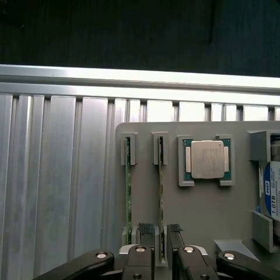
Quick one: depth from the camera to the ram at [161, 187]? The depth is 10.3 inches.
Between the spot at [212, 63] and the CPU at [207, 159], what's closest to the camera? I'd say the CPU at [207, 159].
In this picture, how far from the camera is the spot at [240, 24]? 46.2 inches from the camera.
